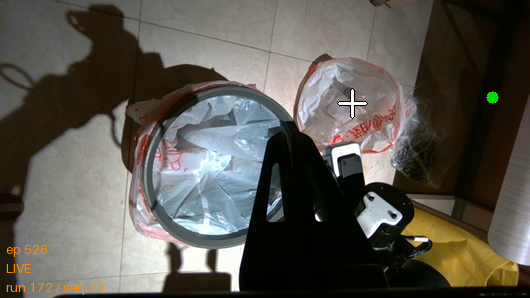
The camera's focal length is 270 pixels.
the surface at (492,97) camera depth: 949 mm
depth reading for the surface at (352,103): 705 mm
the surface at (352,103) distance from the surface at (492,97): 648 mm
